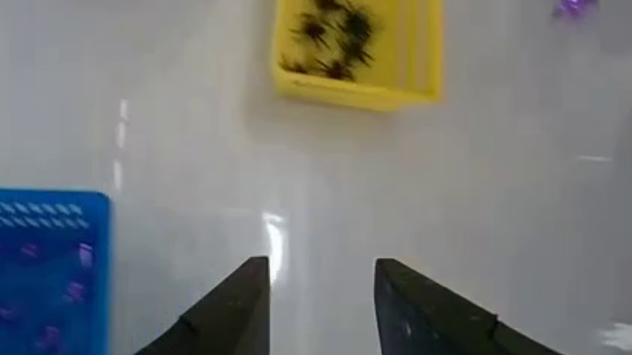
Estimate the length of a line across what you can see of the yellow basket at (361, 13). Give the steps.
Real size ≈ 11.7 cm
Opposite edges: (276, 13), (441, 13)
Apparent size = 441 − 276 = 165 px
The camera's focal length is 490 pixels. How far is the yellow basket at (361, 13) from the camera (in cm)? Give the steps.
Depth = focal length × real size / apparent size = 490 × 11.7 / 165 = 34.7 cm
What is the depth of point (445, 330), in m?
0.07
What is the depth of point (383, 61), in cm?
37.2
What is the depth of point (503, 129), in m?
0.39
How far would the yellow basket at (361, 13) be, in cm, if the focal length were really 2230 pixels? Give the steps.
Depth = focal length × real size / apparent size = 2230 × 11.7 / 165 = 158.1 cm
